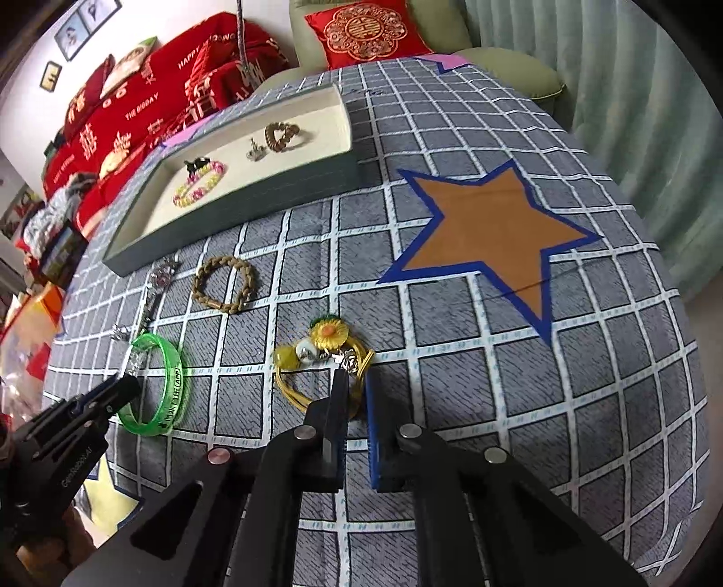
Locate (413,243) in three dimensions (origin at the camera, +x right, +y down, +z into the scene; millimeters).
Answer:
(37, -40, 165)

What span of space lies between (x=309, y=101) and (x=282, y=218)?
0.218 metres

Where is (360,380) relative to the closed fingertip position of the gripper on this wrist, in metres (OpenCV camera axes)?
(0.002, -0.002, 0.001)

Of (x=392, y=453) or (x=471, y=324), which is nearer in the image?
(x=392, y=453)

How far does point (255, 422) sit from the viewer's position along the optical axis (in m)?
0.135

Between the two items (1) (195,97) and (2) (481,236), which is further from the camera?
(1) (195,97)

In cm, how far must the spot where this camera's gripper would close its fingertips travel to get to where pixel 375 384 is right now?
2.6

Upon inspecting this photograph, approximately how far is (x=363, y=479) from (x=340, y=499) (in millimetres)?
16

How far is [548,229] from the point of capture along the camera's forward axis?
14.9 cm

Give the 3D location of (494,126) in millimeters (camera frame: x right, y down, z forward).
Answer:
(146, -190, 217)

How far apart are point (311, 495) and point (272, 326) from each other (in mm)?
98

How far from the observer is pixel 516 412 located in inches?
4.31

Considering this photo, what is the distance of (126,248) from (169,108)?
5.377ft

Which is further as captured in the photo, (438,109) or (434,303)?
(438,109)

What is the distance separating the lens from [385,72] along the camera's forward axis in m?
0.351

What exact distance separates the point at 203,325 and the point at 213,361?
1.22 inches

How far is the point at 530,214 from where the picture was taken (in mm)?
157

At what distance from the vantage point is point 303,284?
0.555ft

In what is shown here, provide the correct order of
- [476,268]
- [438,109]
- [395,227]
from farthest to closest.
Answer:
[438,109] > [395,227] > [476,268]

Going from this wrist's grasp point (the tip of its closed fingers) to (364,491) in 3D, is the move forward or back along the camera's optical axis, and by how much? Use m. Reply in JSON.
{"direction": "back", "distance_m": 0.020}

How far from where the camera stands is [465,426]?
11.3 cm

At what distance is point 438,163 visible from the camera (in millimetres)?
198

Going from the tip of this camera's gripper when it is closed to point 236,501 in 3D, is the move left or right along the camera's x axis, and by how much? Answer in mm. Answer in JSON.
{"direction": "left", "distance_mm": 32}

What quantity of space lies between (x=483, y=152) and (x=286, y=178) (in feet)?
0.552

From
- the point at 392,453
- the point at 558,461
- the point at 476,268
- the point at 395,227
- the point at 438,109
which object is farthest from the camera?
the point at 438,109

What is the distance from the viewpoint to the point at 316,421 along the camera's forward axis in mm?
84

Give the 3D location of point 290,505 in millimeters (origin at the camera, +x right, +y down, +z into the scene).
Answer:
(-14, 43, 49)
